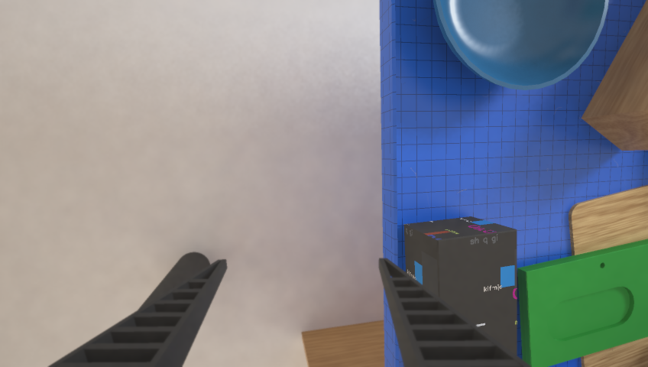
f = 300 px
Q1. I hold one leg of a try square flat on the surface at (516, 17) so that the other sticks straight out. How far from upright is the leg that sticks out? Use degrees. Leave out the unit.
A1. 0

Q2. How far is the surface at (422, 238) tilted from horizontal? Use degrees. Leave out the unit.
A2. 90

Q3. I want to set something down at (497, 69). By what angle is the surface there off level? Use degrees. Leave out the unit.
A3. 38

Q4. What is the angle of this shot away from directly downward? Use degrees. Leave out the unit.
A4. 12

